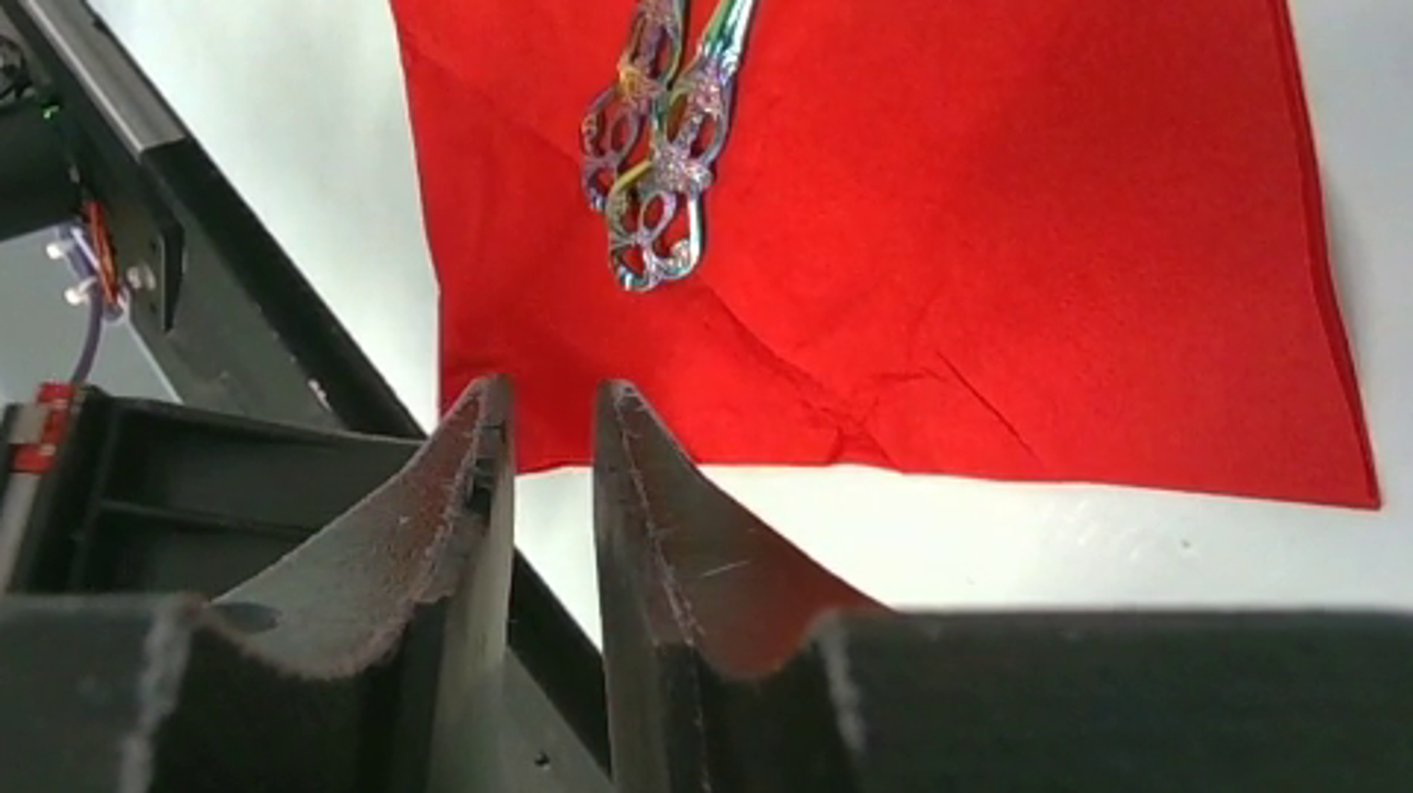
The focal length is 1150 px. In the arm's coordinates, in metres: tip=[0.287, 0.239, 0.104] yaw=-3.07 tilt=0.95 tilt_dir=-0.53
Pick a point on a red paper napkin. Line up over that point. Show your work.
Red paper napkin: at (1014, 198)
Where the gripper would land: (933, 225)
Error right in the image ≈ 0.014 m
Error up in the image ≈ 0.009 m
Image right, in the arm's axes = (cos(yaw), sin(yaw)) = (cos(-3.07), sin(-3.07)) = (-0.997, -0.072)
Image up, in the arm's axes = (-sin(yaw), cos(yaw)) = (0.072, -0.997)
Move = error right × image right + error up × image up = 0.014 × (-0.997, -0.072) + 0.009 × (0.072, -0.997) = (-0.013, -0.010) m
Target = tip + move = (0.287, 0.239) + (-0.013, -0.010) = (0.274, 0.229) m
Length of the move = √((-0.013)² + (-0.010)²) = 0.016 m
Lined up to begin with (within 0.02 m)? 0.016 < 0.02, so yes
